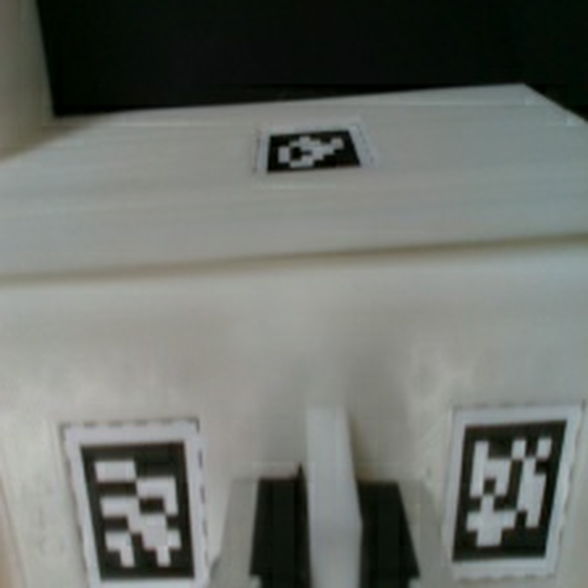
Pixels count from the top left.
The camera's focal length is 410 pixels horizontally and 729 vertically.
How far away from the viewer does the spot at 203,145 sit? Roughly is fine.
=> 9 centimeters.
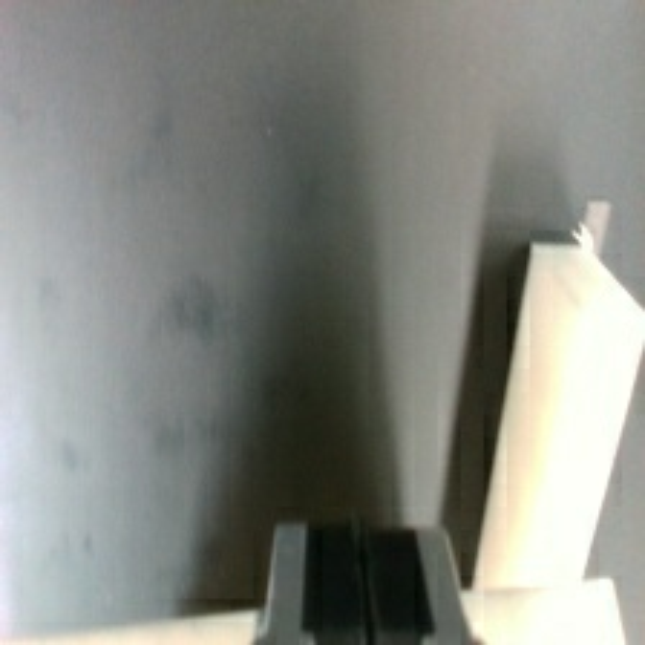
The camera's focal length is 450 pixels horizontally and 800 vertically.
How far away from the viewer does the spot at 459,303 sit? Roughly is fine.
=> 16 centimeters.
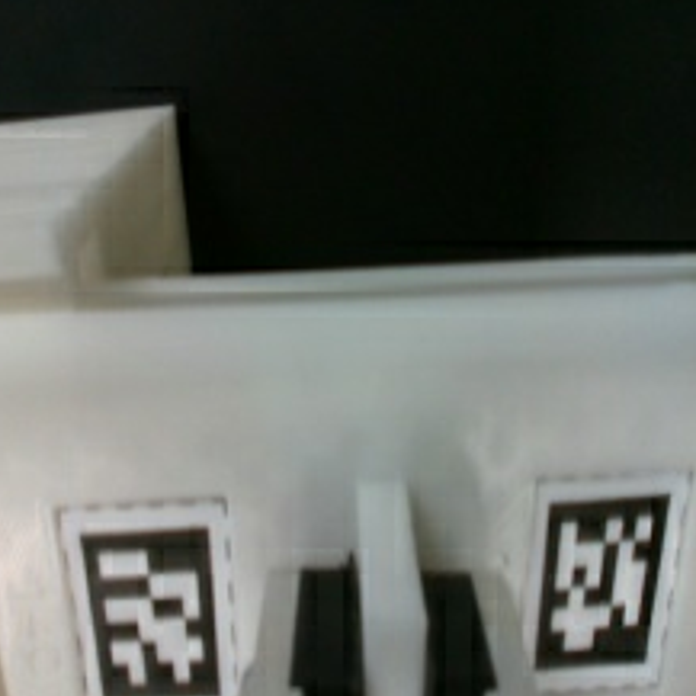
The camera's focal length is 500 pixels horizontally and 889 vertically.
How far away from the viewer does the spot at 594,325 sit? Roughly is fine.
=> 7 centimeters.
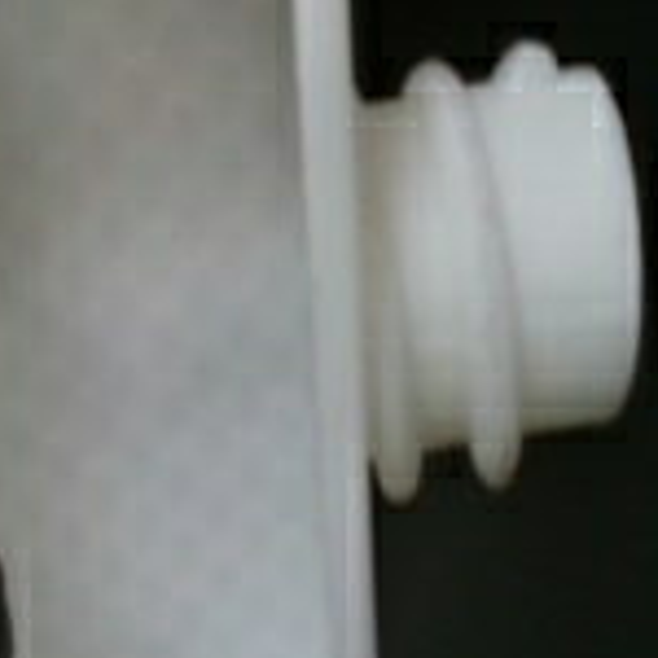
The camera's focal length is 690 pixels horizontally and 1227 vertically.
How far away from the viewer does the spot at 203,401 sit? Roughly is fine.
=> 10 centimeters.
